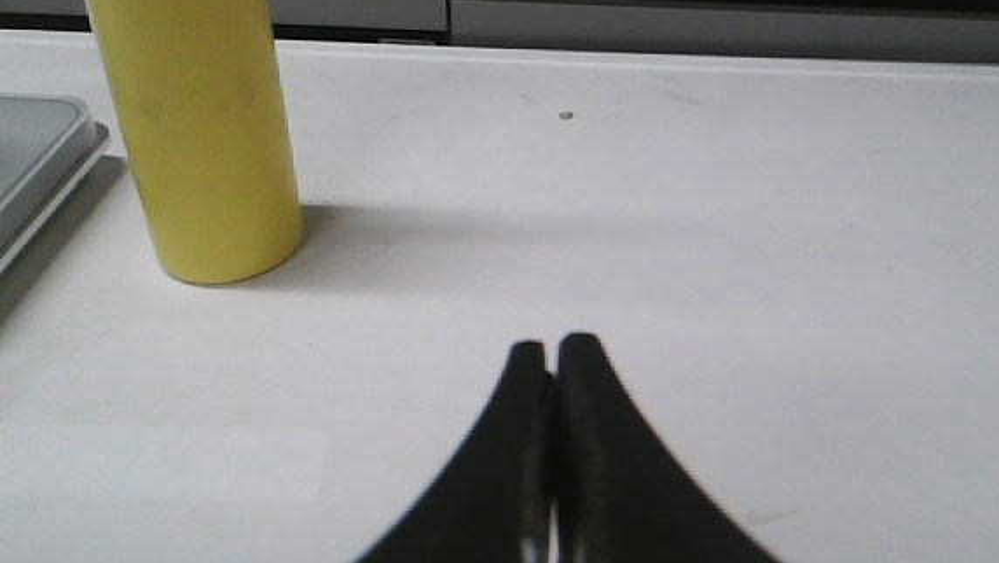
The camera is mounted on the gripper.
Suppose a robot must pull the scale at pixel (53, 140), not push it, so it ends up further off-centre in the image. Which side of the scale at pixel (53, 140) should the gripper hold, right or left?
left

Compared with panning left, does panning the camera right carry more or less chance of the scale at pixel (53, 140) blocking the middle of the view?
less

